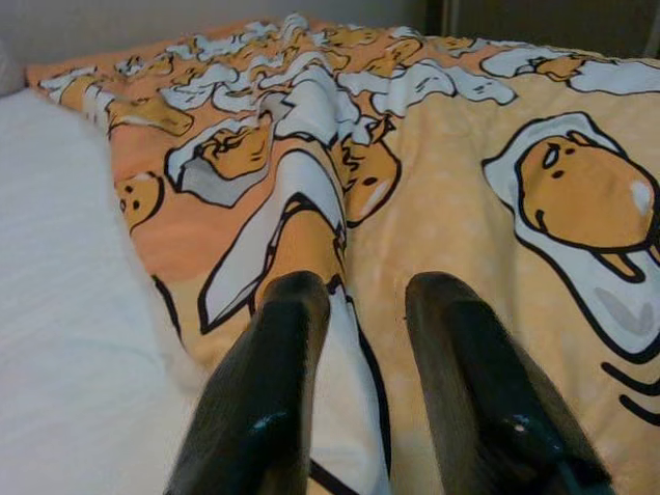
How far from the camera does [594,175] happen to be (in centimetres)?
35.0

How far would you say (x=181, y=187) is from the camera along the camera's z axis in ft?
1.359

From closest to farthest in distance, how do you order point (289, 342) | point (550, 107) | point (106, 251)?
point (289, 342)
point (106, 251)
point (550, 107)

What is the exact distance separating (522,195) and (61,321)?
0.367 meters

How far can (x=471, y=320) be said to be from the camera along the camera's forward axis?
0.074m

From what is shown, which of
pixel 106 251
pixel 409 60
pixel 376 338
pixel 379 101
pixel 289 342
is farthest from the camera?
pixel 409 60

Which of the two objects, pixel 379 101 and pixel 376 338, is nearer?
pixel 376 338

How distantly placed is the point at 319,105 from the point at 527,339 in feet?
1.022

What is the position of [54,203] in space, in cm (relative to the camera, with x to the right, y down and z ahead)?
(-30.2, -4.8, 45.9)

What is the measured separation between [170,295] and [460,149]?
259 millimetres

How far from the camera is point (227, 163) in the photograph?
466 millimetres

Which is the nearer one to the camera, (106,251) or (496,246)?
(496,246)

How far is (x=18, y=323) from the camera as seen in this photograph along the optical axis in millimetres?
313

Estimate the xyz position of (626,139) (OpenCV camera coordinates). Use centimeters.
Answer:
(27.8, -10.1, 38.6)

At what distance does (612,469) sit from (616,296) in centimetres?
10.4

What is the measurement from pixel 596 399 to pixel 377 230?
17.1 cm

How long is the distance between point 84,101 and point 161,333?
1.950 feet

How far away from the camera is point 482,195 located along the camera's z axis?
1.009 feet

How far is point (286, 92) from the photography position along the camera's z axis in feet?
1.614

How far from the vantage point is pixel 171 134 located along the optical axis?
1.797 ft

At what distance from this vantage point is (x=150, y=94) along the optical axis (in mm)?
713

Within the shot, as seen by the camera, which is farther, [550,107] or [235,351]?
[550,107]

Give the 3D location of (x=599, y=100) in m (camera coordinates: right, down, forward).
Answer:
(0.294, -0.161, 0.451)
